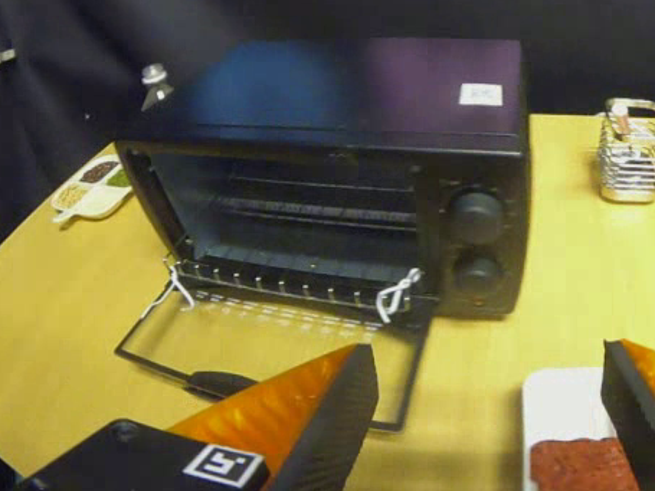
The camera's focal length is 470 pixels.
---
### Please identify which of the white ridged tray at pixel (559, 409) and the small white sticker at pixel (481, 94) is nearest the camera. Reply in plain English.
Going with the white ridged tray.

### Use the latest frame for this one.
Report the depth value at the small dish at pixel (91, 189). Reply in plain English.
Maybe 68.1 cm.

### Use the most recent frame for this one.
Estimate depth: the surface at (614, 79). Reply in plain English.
I'd estimate 67.8 cm.

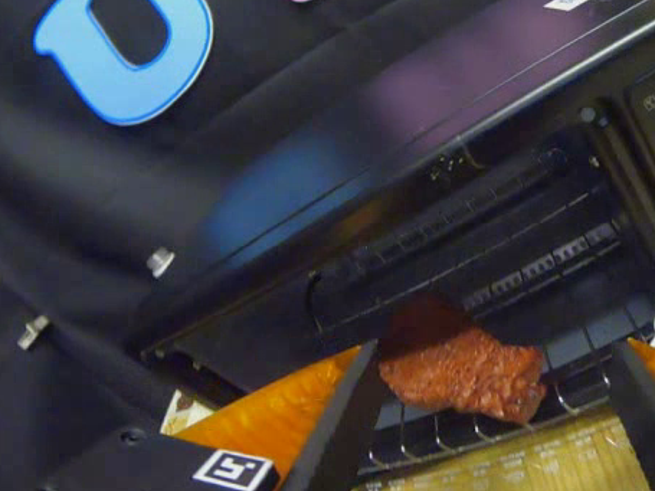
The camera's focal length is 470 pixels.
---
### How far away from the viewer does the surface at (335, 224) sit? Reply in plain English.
I'd estimate 15.9 cm.

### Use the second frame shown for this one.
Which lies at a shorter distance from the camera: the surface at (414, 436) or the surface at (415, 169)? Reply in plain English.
The surface at (415, 169), it seems.

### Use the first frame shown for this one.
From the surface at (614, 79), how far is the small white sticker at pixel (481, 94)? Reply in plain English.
Roughly 56.8 cm in a straight line.

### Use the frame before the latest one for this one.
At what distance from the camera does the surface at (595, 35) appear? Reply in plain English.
That's 63.0 cm.

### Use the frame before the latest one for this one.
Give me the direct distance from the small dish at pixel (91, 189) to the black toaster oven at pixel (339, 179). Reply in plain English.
The distance is about 44.4 cm.

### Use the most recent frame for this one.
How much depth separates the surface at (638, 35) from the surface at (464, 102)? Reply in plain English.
Just about 4.9 cm.

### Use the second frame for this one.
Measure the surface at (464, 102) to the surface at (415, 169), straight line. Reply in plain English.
About 3.8 cm apart.

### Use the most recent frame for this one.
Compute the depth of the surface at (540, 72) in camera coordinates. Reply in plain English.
About 12.8 cm.

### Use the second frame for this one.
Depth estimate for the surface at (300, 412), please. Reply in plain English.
12.2 cm, roughly.

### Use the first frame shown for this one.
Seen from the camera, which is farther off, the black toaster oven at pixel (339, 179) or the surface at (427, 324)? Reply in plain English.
The black toaster oven at pixel (339, 179) lies farther out.

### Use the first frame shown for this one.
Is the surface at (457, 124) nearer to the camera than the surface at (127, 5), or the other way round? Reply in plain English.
the surface at (457, 124)

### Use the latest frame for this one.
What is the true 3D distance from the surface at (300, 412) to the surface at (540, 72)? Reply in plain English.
Best guess: 13.8 cm.

